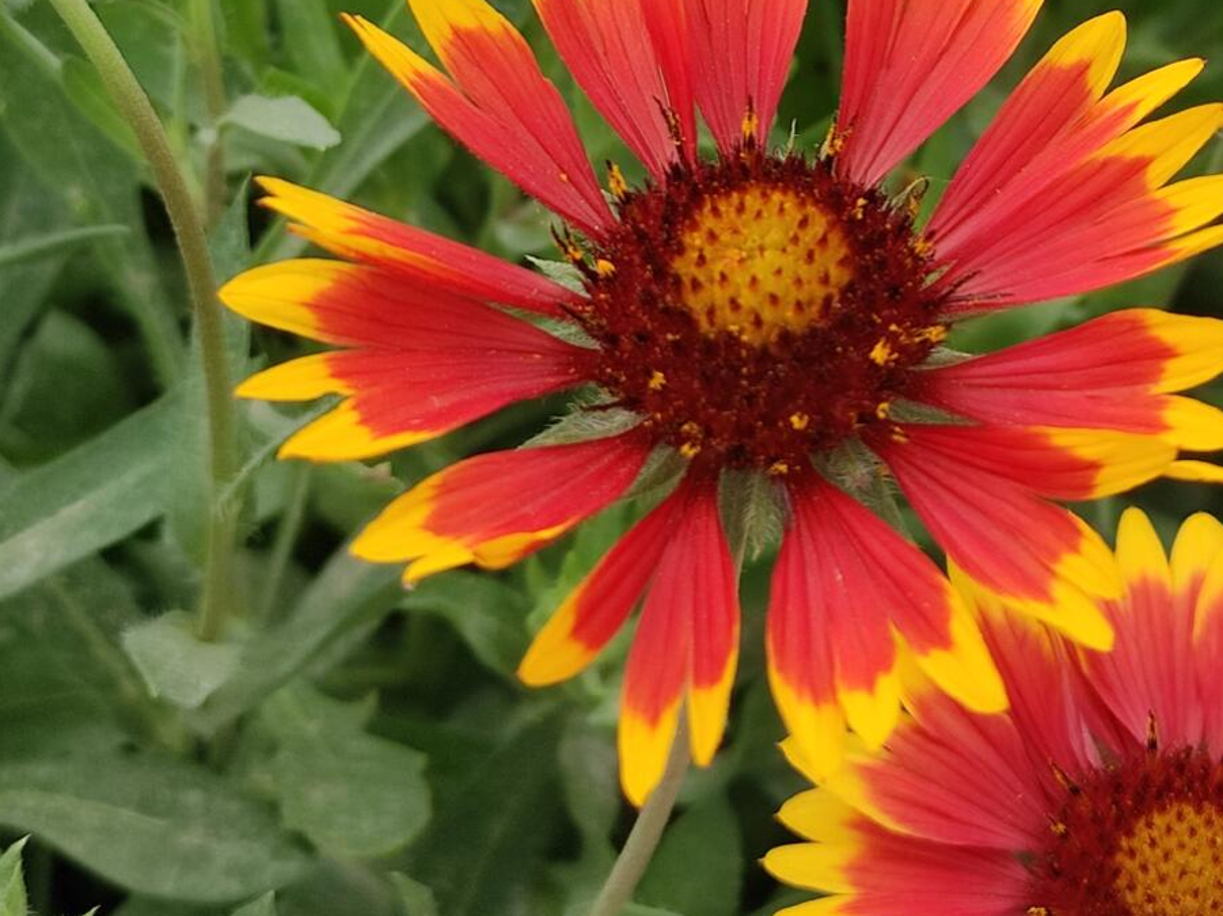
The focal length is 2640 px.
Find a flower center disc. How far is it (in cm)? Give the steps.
Pixel: (759, 308)
Endpoints: (581, 315), (938, 306)
Size in pixels = √((938 - 581)² + (315 - 306)²) = 357 px
Actual size ≈ 2.5 cm
Depth = focal length × actual size / size in pixels = 2640 × 2.5 / 357 = 18.5 cm
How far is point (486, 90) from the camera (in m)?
0.191
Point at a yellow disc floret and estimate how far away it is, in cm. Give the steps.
Pixel: (762, 262)
Endpoints: (673, 273), (849, 250)
Size in pixels = √((849 - 673)² + (273 - 250)²) = 177 px
Actual size ≈ 1.2 cm
Depth = focal length × actual size / size in pixels = 2640 × 1.2 / 177 = 17.9 cm
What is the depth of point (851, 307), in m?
0.185
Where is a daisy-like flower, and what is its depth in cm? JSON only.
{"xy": [773, 306], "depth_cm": 18.3}
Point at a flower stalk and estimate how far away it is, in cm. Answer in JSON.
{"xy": [190, 259], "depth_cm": 19.2}
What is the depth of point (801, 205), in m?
0.190
